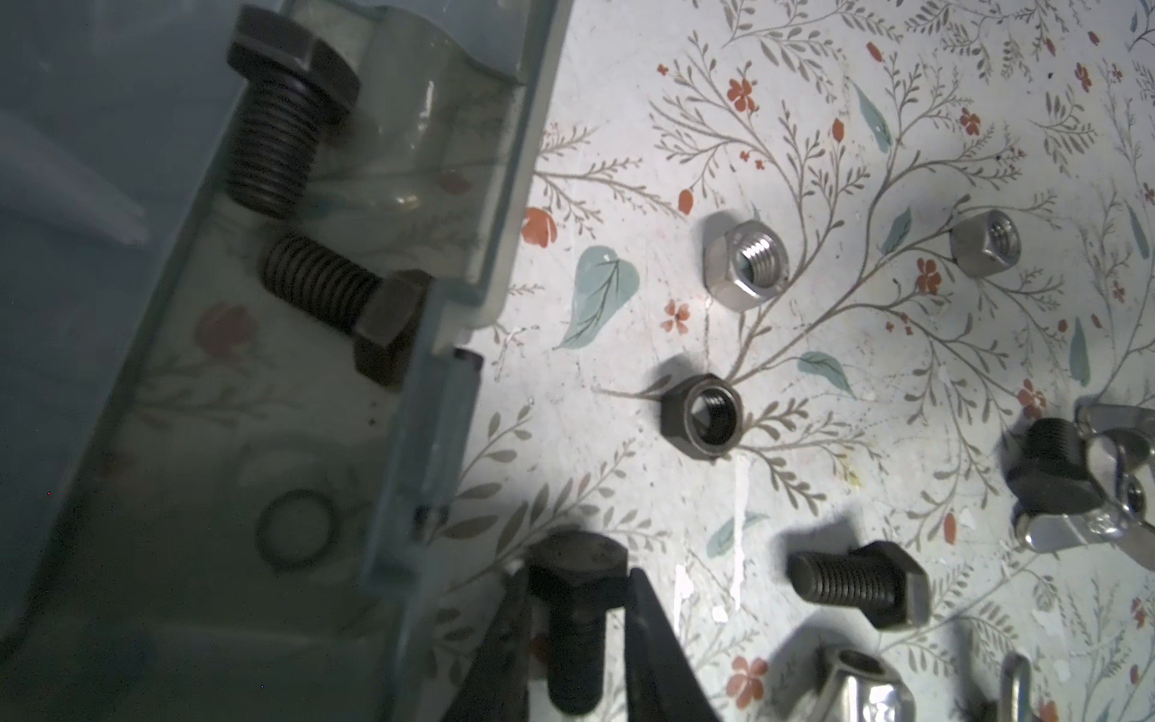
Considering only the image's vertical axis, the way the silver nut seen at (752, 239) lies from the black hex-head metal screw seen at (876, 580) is up.
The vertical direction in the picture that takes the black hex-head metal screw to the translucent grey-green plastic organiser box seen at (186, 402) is up.
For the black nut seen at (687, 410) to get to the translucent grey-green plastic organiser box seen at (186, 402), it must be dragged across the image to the left.
